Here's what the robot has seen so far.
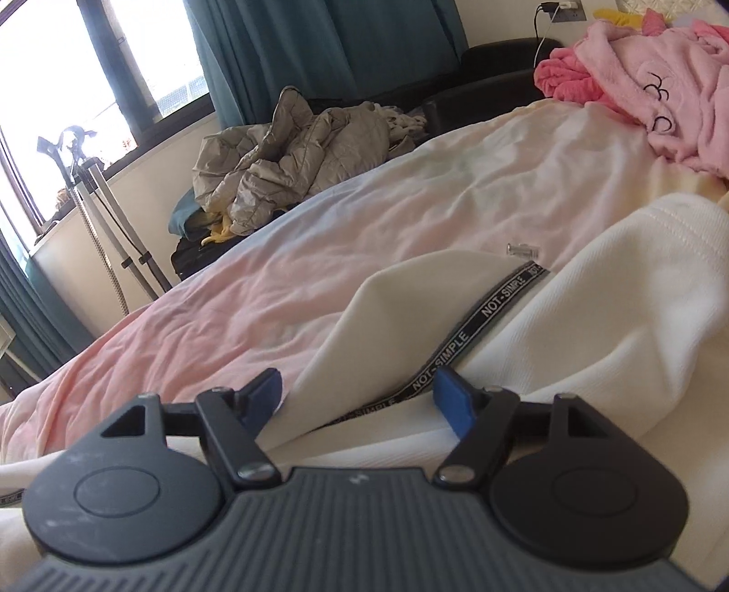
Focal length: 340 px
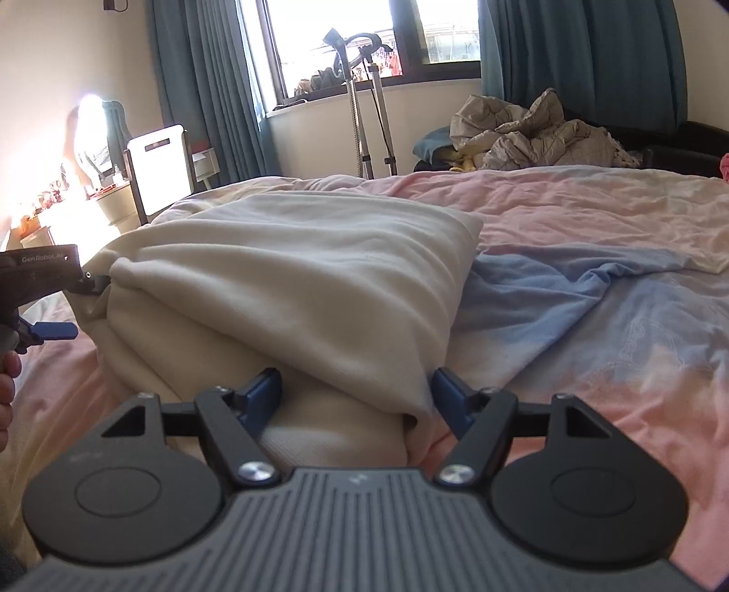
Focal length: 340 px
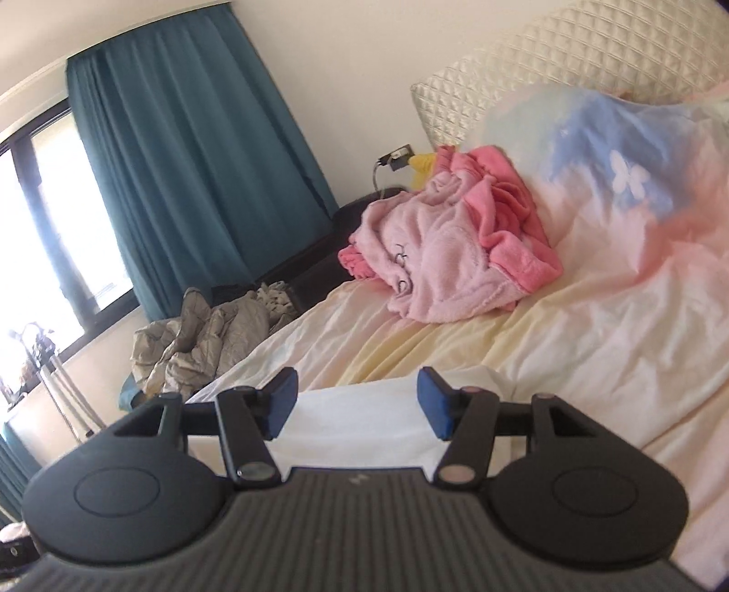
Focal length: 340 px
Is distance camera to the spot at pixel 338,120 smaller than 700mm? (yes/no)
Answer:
No
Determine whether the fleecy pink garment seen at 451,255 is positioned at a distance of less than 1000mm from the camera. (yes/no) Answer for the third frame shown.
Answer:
Yes
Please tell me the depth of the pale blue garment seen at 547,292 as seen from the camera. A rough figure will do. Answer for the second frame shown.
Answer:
Around 239mm
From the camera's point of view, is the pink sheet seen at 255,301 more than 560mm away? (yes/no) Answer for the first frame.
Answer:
No
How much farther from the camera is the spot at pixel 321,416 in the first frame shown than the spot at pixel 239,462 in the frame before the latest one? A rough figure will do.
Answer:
75mm
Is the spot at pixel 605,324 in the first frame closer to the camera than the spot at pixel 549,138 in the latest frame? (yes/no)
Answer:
Yes
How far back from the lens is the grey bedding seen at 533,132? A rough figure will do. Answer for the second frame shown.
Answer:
Around 1020mm
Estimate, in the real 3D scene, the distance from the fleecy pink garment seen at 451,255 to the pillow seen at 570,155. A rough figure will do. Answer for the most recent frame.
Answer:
Around 240mm
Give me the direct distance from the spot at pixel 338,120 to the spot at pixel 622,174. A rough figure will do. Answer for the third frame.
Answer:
Around 1509mm
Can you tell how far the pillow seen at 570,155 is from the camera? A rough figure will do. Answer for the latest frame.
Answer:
Around 392mm
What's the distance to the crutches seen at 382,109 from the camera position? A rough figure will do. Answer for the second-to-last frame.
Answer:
Around 1222mm
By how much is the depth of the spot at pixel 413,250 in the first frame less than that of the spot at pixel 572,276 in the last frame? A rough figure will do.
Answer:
97mm
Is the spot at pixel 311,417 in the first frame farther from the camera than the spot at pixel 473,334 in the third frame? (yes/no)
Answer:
No
